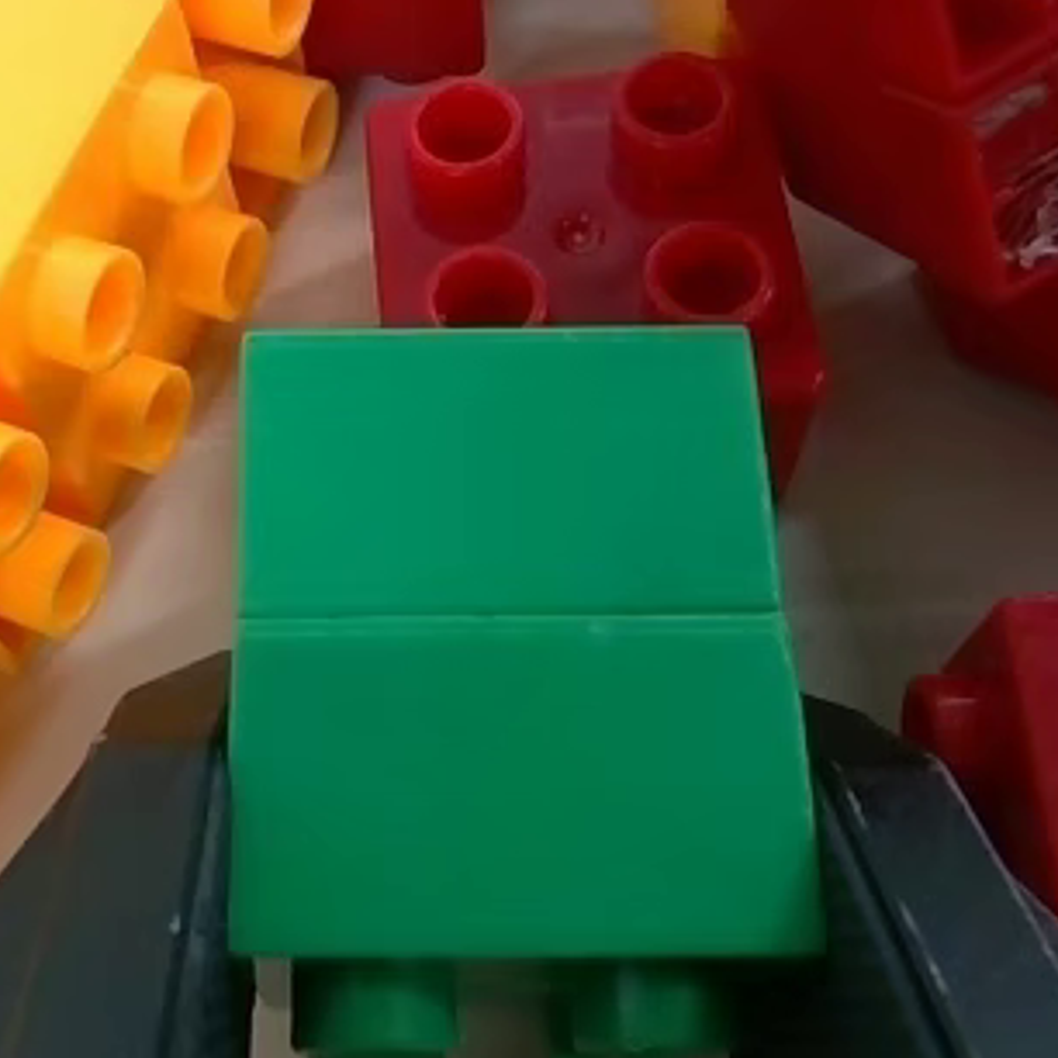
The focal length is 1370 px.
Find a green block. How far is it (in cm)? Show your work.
Location: (433, 471)
Opposite edges: (248, 477), (767, 469)
Span in the image = √((767 − 248)² + (477 − 469)²) = 519 px
Physical span ≈ 3.3 cm
Distance from the camera = focal length × physical span / span in the image = 1370 × 3.3 / 519 = 8.7 cm
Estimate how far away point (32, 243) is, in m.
0.096
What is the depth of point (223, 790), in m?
0.077
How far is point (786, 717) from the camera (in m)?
0.078
